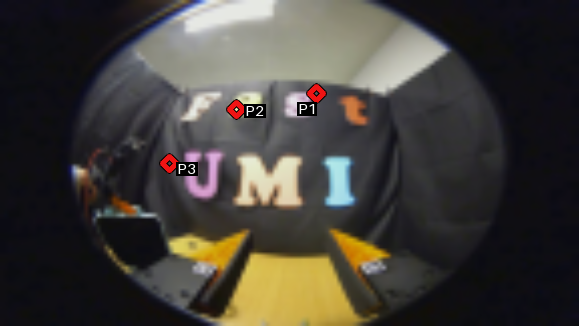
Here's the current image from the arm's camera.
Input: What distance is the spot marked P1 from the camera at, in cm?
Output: It's 93.5 centimeters away.
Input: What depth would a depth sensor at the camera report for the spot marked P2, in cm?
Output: Roughly 87.7 centimeters.
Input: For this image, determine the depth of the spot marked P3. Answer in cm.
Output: Close to 74.5 centimeters.
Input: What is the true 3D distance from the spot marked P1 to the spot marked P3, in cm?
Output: I'd say 119.8 centimeters.
